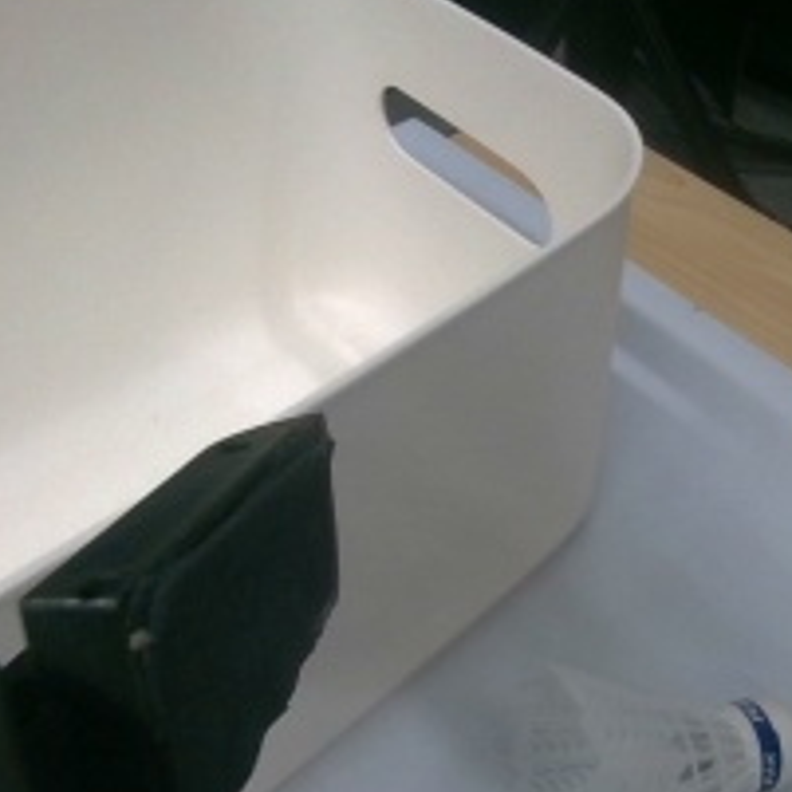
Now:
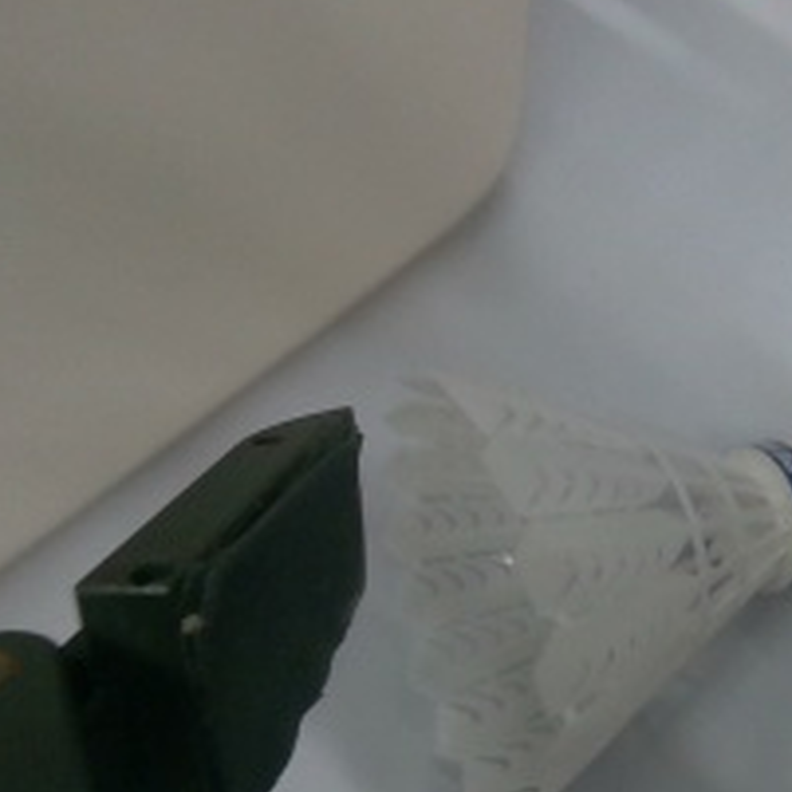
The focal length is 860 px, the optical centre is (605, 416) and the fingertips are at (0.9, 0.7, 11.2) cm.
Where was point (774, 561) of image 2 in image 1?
[745, 778]
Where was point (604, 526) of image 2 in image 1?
[639, 753]
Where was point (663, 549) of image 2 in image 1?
[673, 770]
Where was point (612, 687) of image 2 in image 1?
out of view
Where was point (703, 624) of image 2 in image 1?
out of view
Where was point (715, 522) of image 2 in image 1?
[706, 754]
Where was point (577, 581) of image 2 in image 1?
[625, 787]
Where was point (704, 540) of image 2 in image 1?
[698, 765]
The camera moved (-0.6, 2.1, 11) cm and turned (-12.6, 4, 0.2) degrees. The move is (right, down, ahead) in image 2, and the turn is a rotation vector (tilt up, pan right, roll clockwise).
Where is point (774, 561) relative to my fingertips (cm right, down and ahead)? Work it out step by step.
In image 1: (745, 778)
Lens distortion: small
With the camera's turn undone = (745, 778) rotated by (12.6, -4, -0.2) degrees = (678, 569)
Disparity in x = 678 - 774 = -96 px
Pixels from centre = 678 - 605 = 73 px
Depth = (focal length * move right - pixels from centre * move ahead) / disparity = (860 * (-0.6) - 73 * 11) / (-96) = (-516 - 803) / (-96) = -1319 / (-96) = 13.7 cm
Right of the camera = (x - centre x) * depth / focal length = (774 - 605) * 13.7 / 860 = 2.7 cm
Down from the camera = (y - centre y) * depth / focal length = (561 - 416) * 13.7 / 860 = 2.3 cm
From the fingertips = (right, down, depth) - fingertips = (2.7, 2.3, 13.7) - (0.9, 0.7, 11.2) = (1.8, 1.6, 2.5) cm
Between the fingers? no
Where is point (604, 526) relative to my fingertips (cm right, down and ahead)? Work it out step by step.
In image 1: (639, 753)
Lens distortion: small, but there's too little parallax to triangulate reliably
Depth ≈ 12.3 cm
Right of the camera = (x - centre x) * depth / focal length = (604 - 605) * 12.3 / 860 = 0.0 cm
Down from the camera = (y - centre y) * depth / focal length = (526 - 416) * 12.3 / 860 = 1.6 cm
From the fingertips = (right, down, depth) - fingertips = (0.0, 1.6, 12.3) - (0.9, 0.7, 11.2) = (-0.9, 0.9, 1.1) cm
Between the fingers? maybe
